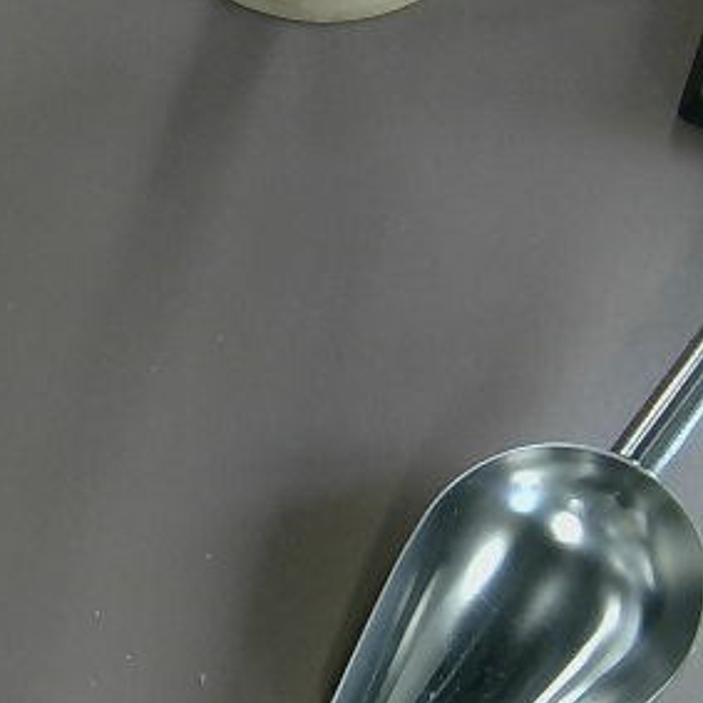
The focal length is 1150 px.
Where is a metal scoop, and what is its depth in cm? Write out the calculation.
Position in the image: (537, 614)
Edge pixels: (516, 451), (696, 630)
Size in the image = √((696 − 516)² + (630 − 451)²) = 254 px
Real size ≈ 8.1 cm
Depth = focal length × real size / size in the image = 1150 × 8.1 / 254 = 36.7 cm
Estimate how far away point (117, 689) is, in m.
0.399
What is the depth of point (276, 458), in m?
0.407
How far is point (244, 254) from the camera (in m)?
0.412
